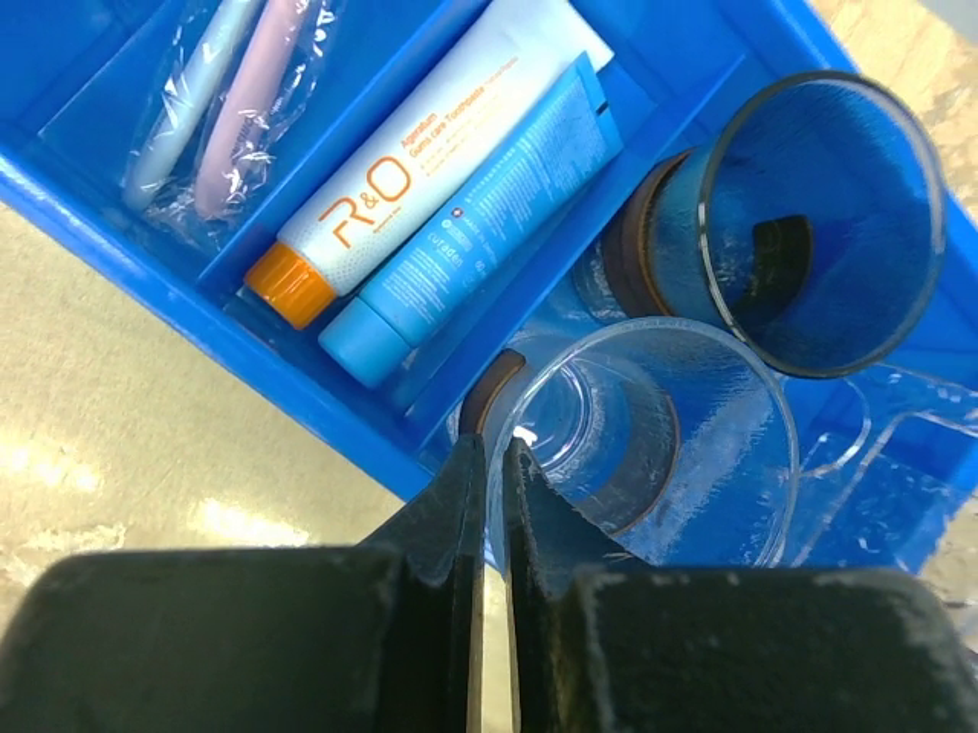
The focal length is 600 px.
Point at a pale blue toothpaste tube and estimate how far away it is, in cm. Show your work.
Location: (566, 138)
Endpoints: (450, 197), (508, 254)
Size in the image = √((508 - 450)² + (254 - 197)²) = 81 px
Real size ≈ 3.0 cm
Distance from the camera = focal length × real size / size in the image = 600 × 3.0 / 81 = 22.2 cm
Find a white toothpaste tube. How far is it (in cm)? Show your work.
Location: (514, 52)
Endpoints: (387, 120), (452, 193)
Size in the image = √((452 - 387)² + (193 - 120)²) = 98 px
Real size ≈ 3.4 cm
Distance from the camera = focal length × real size / size in the image = 600 × 3.4 / 98 = 20.8 cm
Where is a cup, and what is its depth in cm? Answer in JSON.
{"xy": [789, 232], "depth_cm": 21.5}
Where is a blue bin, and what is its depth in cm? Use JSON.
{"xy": [691, 60], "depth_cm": 22.5}
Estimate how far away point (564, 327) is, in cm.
26.2
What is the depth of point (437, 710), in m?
0.060
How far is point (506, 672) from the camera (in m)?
0.276
